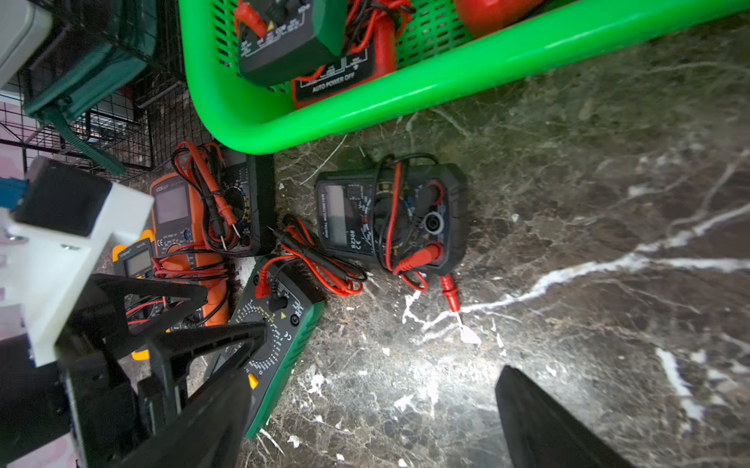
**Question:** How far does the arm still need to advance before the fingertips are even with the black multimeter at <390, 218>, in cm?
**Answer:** Projected onto the approach axis, the distance from the fingertips to the black multimeter at <390, 218> comes to 9.2 cm.

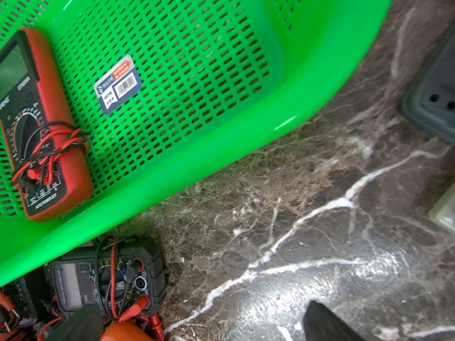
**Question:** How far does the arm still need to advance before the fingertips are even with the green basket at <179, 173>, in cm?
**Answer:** Projected onto the approach axis, the distance from the fingertips to the green basket at <179, 173> comes to 3.9 cm.

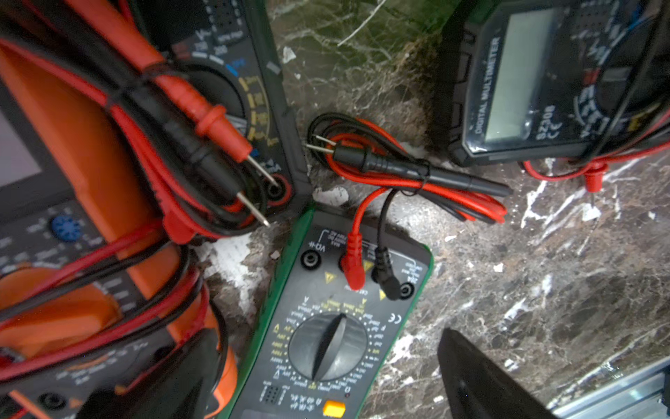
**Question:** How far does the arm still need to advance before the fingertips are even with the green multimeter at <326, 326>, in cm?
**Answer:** Projected onto the approach axis, the distance from the fingertips to the green multimeter at <326, 326> comes to 2.3 cm.

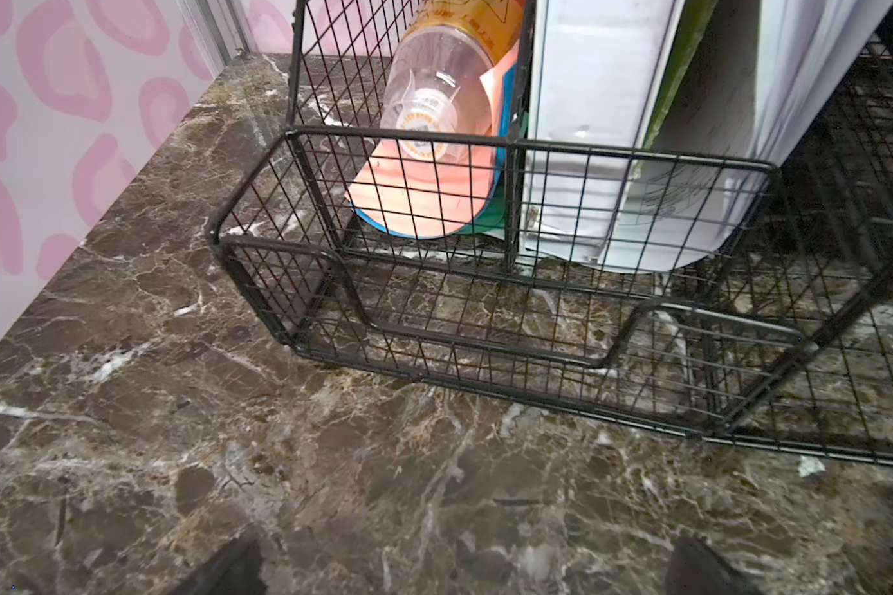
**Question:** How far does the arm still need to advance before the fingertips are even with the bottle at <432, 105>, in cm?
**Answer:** Projected onto the approach axis, the distance from the fingertips to the bottle at <432, 105> comes to 17.9 cm.

